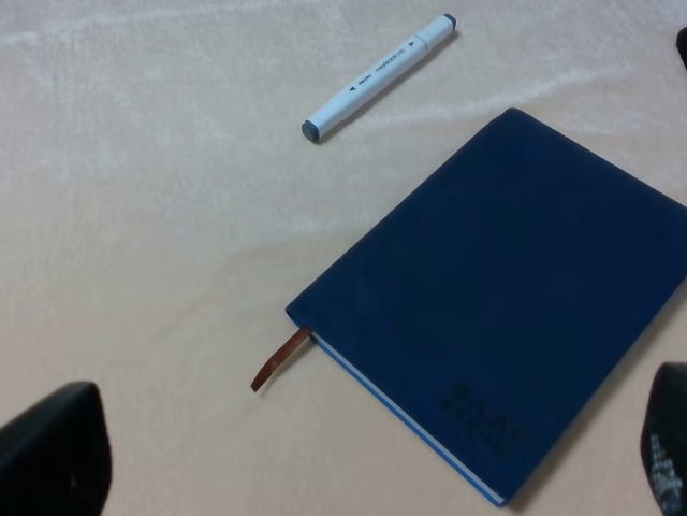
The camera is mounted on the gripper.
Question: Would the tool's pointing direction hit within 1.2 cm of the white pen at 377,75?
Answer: no

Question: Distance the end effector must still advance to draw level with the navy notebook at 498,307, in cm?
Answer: 21.9

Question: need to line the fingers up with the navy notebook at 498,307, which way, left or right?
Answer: right

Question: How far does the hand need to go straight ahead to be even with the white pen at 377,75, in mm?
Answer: 362

